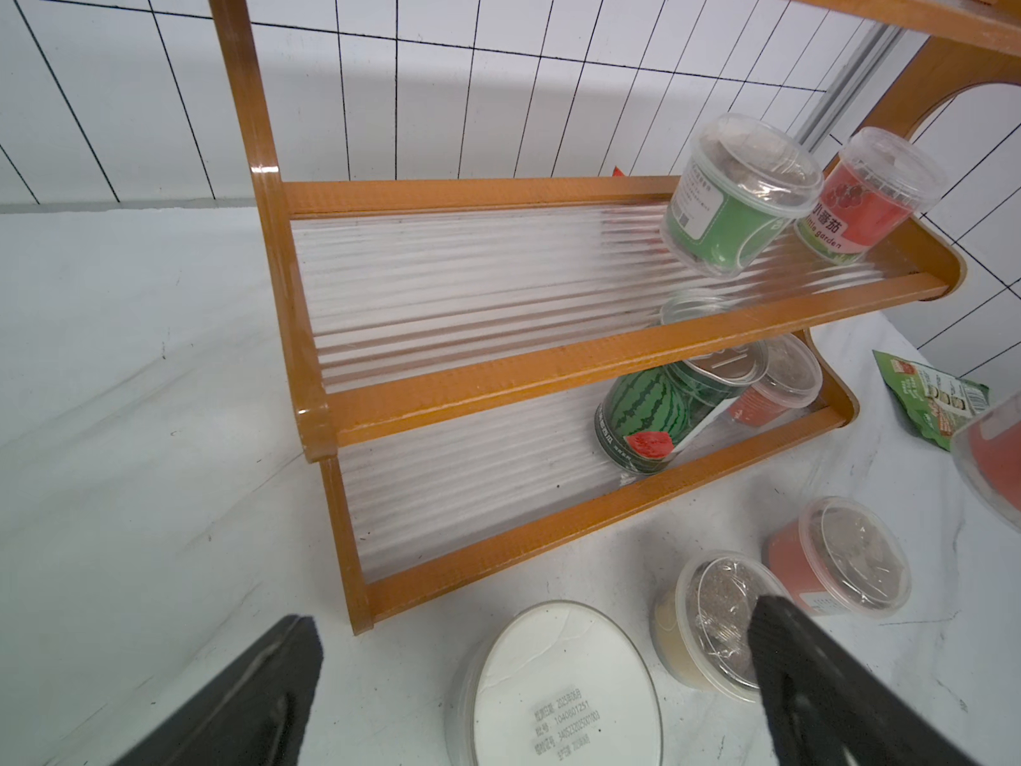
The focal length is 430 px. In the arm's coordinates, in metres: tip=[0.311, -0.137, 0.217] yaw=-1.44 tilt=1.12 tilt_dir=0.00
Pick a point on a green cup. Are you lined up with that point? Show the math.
Green cup: pixel (737, 192)
Where the gripper would land if lowered straight down: (420, 687)
Offset right in the picture ≈ 0.118 m
Offset up in the picture ≈ 0.189 m
Picture right, in the arm's axes = (cos(yaw), sin(yaw)) = (cos(-1.44), sin(-1.44)) = (0.130, -0.991)
Picture up, in the arm's axes = (-sin(yaw), cos(yaw)) = (0.991, 0.130)
Move = offset right × picture right + offset up × picture up = 0.118 × (0.130, -0.991) + 0.189 × (0.991, 0.130) = (0.203, -0.092) m
Target = tip + move = (0.311, -0.137) + (0.203, -0.092) = (0.514, -0.229) m
Length of the move = √(0.203² + (-0.092)²) = 0.223 m
Lined up (within 0.02 m)? 0.223 ≥ 0.02, so no
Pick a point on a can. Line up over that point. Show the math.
Can: pixel (651, 419)
Where the gripper would land if lowered straight down: (420, 687)
Offset right in the picture ≈ 0.132 m
Offset up in the picture ≈ 0.142 m
Picture right, in the arm's axes = (cos(yaw), sin(yaw)) = (cos(-1.44), sin(-1.44)) = (0.130, -0.991)
Picture up, in the arm's axes = (-sin(yaw), cos(yaw)) = (0.991, 0.130)
Move = offset right × picture right + offset up × picture up = 0.132 × (0.130, -0.991) + 0.142 × (0.991, 0.130) = (0.158, -0.112) m
Target = tip + move = (0.311, -0.137) + (0.158, -0.112) = (0.469, -0.249) m
Length of the move = √(0.158² + (-0.112)²) = 0.194 m
Already lined up (within 0.02 m)? 0.194 ≥ 0.02, so no
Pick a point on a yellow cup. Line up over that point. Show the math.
Yellow cup: pixel (712, 629)
Where the gripper would land if lowered straight down: (420, 687)
Offset right in the picture ≈ 0.161 m
Offset up in the picture ≈ 0.026 m
Picture right, in the arm's axes = (cos(yaw), sin(yaw)) = (cos(-1.44), sin(-1.44)) = (0.130, -0.991)
Picture up, in the arm's axes = (-sin(yaw), cos(yaw)) = (0.991, 0.130)
Move = offset right × picture right + offset up × picture up = 0.161 × (0.130, -0.991) + 0.026 × (0.991, 0.130) = (0.047, -0.156) m
Target = tip + move = (0.311, -0.137) + (0.047, -0.156) = (0.358, -0.293) m
Length of the move = √(0.047² + (-0.156)²) = 0.163 m
Already lined up (within 0.02 m)? 0.163 ≥ 0.02, so no
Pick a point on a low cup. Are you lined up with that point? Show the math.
Low cup: pixel (784, 390)
Where the gripper would land if lowered straight down: (420, 687)
Offset right in the picture ≈ 0.258 m
Offset up in the picture ≈ 0.186 m
Picture right, in the arm's axes = (cos(yaw), sin(yaw)) = (cos(-1.44), sin(-1.44)) = (0.130, -0.991)
Picture up, in the arm's axes = (-sin(yaw), cos(yaw)) = (0.991, 0.130)
Move = offset right × picture right + offset up × picture up = 0.258 × (0.130, -0.991) + 0.186 × (0.991, 0.130) = (0.218, -0.231) m
Target = tip + move = (0.311, -0.137) + (0.218, -0.231) = (0.529, -0.368) m
Length of the move = √(0.218² + (-0.231)²) = 0.318 m
Lined up (within 0.02 m)? 0.318 ≥ 0.02, so no
